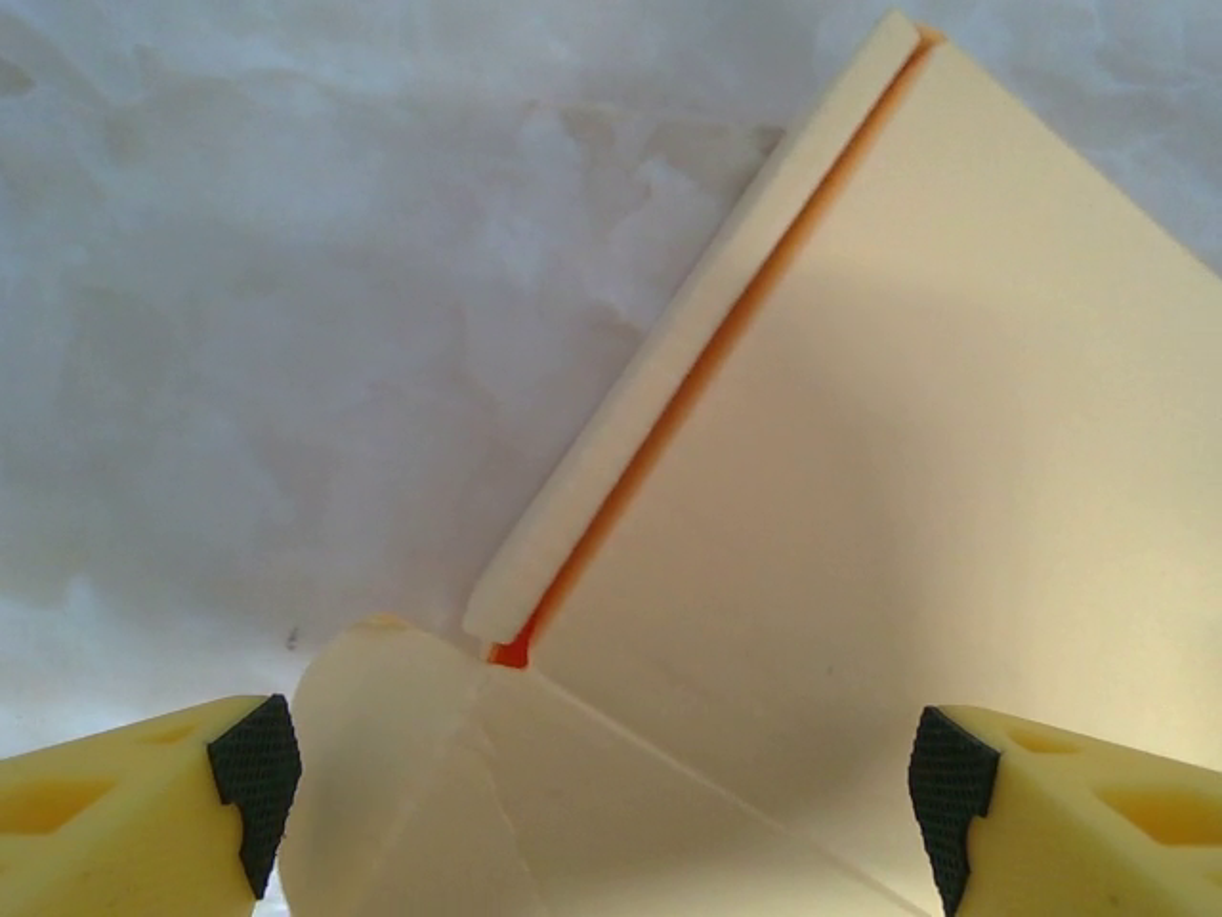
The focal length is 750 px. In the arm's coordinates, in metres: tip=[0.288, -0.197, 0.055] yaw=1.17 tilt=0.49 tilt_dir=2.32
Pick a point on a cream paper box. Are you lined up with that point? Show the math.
Cream paper box: pixel (902, 467)
Where the gripper would land: (595, 723)
Error right in the picture ≈ 0.044 m
Error up in the picture ≈ 0.034 m
Picture right, in the arm's axes = (cos(yaw), sin(yaw)) = (cos(1.17), sin(1.17)) = (0.390, 0.921)
Picture up, in the arm's axes = (-sin(yaw), cos(yaw)) = (-0.921, 0.390)
Move = error right × picture right + error up × picture up = 0.044 × (0.390, 0.921) + 0.034 × (-0.921, 0.390) = (-0.014, 0.054) m
Target = tip + move = (0.288, -0.197) + (-0.014, 0.054) = (0.274, -0.143) m
Length of the move = √((-0.014)² + 0.054²) = 0.056 m
Lined up (within 0.02 m)? 0.056 ≥ 0.02, so no
